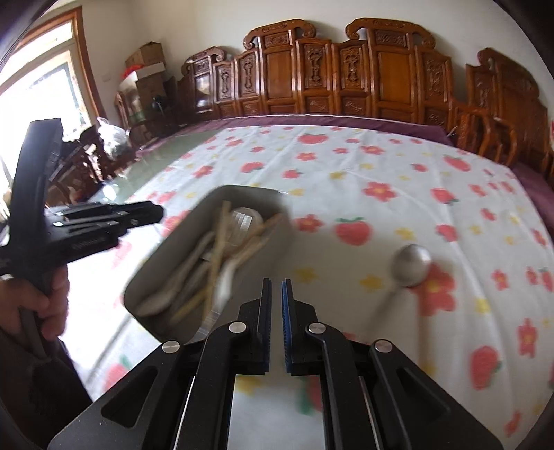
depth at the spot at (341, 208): 0.300 metres.
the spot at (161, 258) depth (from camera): 0.230 metres.
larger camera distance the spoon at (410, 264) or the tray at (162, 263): The tray.
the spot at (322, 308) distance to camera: 0.198 metres.
